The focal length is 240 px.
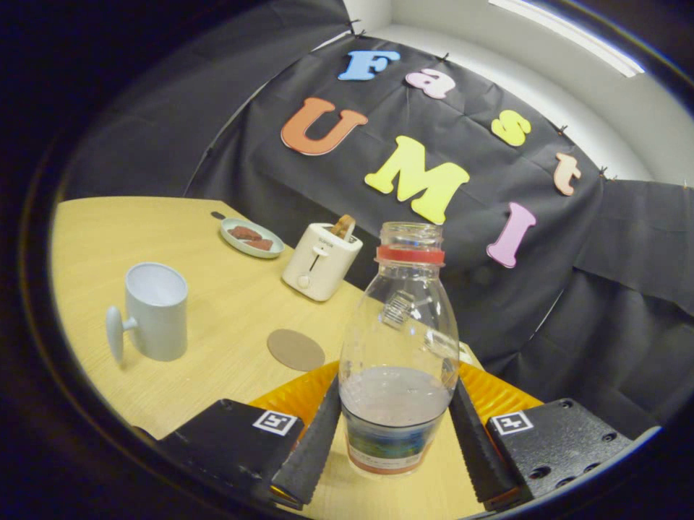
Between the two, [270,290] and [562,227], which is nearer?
[270,290]

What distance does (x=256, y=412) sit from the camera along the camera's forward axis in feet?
0.231

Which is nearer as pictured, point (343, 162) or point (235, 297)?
point (235, 297)

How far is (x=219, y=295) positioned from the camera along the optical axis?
0.377 meters

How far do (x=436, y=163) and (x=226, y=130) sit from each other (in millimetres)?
979

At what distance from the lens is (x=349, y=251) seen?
0.508m

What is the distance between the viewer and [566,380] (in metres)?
0.504

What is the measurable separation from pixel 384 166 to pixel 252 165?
540mm

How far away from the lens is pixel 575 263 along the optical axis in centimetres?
74.2

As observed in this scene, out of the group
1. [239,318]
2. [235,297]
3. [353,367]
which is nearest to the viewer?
[353,367]

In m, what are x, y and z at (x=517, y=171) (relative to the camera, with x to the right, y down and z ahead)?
(0.715, -0.466, 0.771)

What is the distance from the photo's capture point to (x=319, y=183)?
842mm

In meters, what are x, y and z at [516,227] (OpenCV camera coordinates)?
(0.686, -0.164, 0.787)

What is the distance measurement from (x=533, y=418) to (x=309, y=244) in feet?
1.587

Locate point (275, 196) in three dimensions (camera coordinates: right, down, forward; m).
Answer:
(-0.285, -0.276, 0.859)

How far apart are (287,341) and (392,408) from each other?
298 mm

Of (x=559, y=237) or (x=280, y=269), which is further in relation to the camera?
(x=559, y=237)

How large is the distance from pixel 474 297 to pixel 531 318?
1.147 ft

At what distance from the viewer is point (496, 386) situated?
0.086 metres

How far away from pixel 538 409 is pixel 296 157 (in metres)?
0.994

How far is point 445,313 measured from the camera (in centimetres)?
9.9

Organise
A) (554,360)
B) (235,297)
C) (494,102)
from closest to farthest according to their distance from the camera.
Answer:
1. (235,297)
2. (554,360)
3. (494,102)

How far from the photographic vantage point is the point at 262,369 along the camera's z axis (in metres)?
0.270
